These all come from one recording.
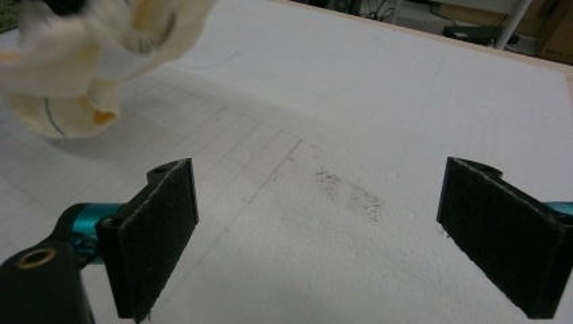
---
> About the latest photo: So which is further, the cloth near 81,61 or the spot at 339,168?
spot at 339,168
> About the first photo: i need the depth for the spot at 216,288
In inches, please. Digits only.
6.0
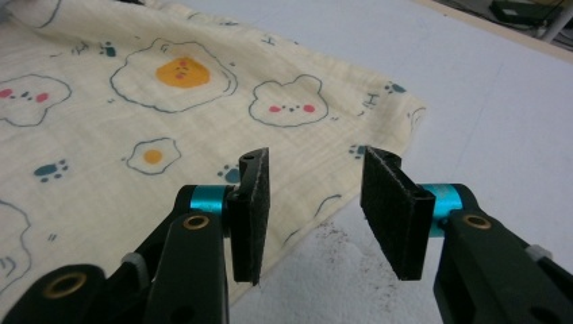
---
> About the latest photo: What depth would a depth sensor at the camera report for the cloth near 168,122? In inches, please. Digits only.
7.5
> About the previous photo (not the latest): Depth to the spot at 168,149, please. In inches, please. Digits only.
8.7
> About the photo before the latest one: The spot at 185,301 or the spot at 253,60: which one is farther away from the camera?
spot at 253,60
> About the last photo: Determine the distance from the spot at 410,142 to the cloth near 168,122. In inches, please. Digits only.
6.3
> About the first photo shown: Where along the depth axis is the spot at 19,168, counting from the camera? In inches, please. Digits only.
8.0
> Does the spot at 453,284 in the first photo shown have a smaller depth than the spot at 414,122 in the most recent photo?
Yes
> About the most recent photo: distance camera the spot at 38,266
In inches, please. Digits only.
5.3
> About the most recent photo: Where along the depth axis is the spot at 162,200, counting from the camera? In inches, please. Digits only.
6.2
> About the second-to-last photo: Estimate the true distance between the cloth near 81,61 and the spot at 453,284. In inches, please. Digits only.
9.0
